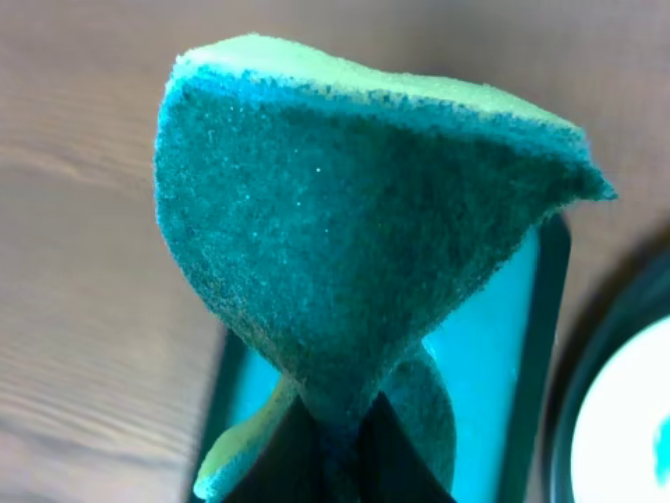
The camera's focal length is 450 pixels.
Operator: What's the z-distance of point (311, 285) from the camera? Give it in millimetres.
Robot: 71
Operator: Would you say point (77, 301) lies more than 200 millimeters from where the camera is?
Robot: Yes
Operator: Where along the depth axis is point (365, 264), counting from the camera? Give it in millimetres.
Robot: 69
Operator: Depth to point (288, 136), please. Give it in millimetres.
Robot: 63
